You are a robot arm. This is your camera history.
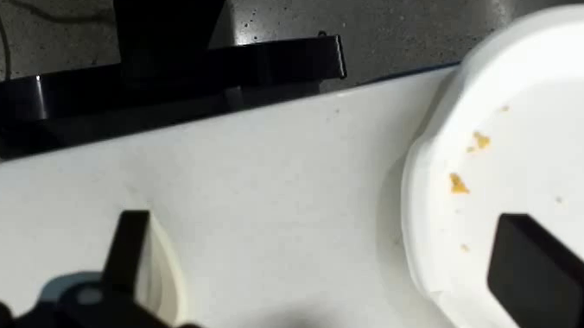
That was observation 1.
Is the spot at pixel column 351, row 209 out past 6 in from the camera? yes
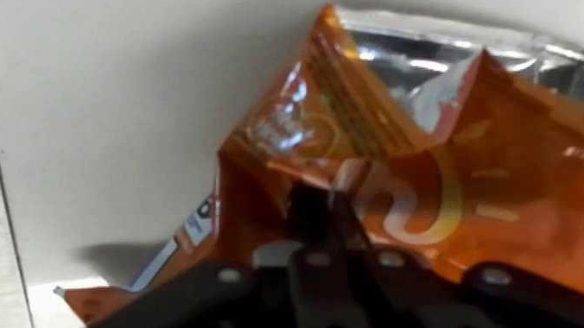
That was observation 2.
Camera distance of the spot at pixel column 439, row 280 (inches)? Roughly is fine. The spot at pixel column 439, row 280 sits about 5 in away.
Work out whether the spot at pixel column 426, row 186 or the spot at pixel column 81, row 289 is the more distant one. the spot at pixel column 81, row 289
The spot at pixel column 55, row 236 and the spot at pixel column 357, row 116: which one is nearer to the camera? The spot at pixel column 357, row 116 is the nearer one.
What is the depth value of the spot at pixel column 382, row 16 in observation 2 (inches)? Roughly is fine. Close to 7 in.
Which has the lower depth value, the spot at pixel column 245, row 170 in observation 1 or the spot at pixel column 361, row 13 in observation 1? The nearer one is the spot at pixel column 245, row 170 in observation 1.
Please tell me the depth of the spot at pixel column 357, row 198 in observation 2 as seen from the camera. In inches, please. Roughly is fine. Roughly 6 in from the viewpoint.
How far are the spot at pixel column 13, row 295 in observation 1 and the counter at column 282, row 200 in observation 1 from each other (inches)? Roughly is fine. Straight line: 4 in.
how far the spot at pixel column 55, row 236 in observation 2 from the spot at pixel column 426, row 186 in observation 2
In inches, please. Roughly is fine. Around 4 in.
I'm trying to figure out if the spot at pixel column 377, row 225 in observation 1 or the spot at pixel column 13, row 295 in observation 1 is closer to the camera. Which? It looks like the spot at pixel column 13, row 295 in observation 1 is nearer.
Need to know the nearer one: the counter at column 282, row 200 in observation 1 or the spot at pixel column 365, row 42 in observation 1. That would be the counter at column 282, row 200 in observation 1.
